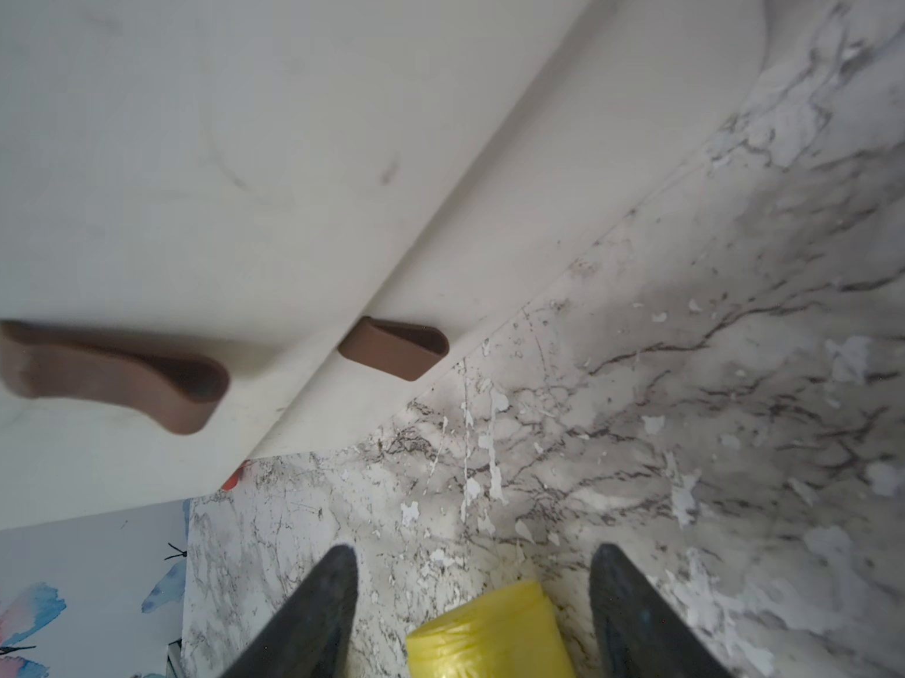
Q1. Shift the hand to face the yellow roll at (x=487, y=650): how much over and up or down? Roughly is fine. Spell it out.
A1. Right by one centimetre and down by four centimetres

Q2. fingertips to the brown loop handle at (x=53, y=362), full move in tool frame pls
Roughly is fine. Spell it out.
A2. Left by eight centimetres, up by five centimetres and forward by zero centimetres

